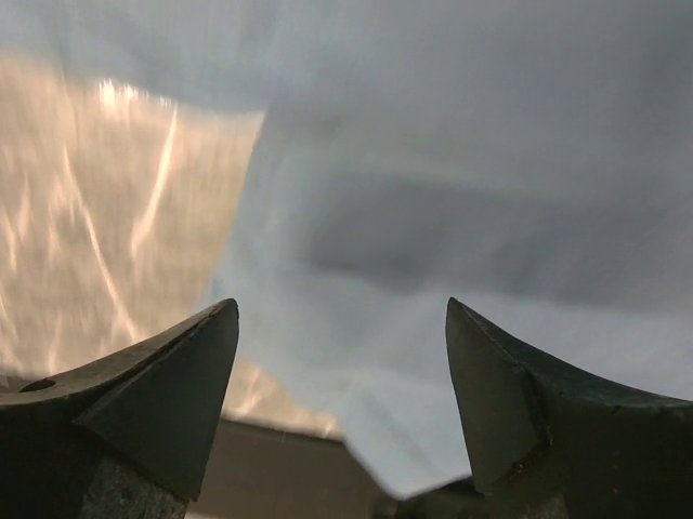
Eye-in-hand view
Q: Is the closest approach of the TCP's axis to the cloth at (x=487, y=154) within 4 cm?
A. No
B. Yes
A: A.
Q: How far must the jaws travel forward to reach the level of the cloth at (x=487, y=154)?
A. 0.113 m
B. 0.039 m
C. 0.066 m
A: B.
